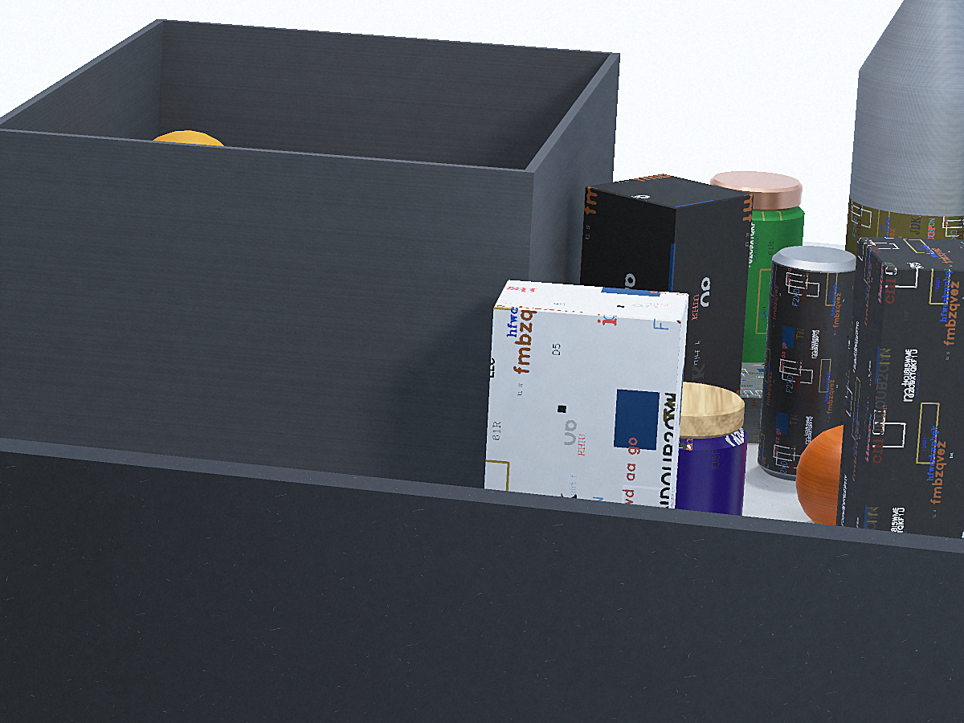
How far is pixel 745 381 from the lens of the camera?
89.36 inches

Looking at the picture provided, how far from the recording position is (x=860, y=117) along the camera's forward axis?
219.3cm

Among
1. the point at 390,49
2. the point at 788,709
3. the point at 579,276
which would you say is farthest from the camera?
the point at 390,49

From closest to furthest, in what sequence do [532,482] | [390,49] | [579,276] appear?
[532,482]
[579,276]
[390,49]

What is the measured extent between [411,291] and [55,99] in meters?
0.274

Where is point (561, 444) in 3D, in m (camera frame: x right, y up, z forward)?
(0.041, -0.043, 1.864)

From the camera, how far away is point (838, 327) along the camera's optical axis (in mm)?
2142

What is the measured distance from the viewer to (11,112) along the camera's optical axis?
78.98 inches

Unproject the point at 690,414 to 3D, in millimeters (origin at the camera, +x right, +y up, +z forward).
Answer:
(111, -29, 1945)

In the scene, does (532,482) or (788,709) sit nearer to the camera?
(788,709)

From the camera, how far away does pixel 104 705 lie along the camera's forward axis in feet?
5.155

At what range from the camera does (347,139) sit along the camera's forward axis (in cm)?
233.2

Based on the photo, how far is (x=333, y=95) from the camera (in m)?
2.327

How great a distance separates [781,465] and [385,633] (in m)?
0.666

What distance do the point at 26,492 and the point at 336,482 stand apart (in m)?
0.135

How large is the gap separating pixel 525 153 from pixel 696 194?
0.279 meters

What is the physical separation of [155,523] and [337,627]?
8.9 centimetres

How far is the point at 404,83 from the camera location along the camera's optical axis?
2.318 meters

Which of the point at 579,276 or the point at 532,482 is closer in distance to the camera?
the point at 532,482

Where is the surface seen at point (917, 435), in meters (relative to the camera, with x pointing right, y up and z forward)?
(0.227, -0.039, 1.895)

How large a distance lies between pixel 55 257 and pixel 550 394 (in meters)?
0.295

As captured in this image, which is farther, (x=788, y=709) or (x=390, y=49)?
(x=390, y=49)

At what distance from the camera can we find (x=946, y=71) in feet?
7.083
